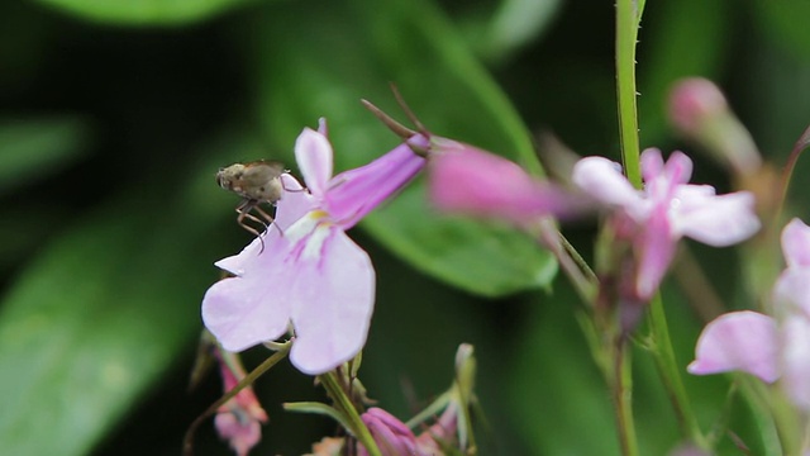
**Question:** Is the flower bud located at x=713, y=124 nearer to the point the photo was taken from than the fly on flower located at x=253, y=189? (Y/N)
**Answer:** Y

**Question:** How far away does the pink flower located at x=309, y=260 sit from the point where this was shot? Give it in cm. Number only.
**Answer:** 15.5

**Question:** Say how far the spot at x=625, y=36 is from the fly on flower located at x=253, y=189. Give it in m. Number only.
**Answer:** 0.038

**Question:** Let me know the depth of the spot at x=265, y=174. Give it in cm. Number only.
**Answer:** 16.1

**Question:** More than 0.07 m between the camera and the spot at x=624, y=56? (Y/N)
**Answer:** Y

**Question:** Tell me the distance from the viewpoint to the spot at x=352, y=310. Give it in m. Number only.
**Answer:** 0.142

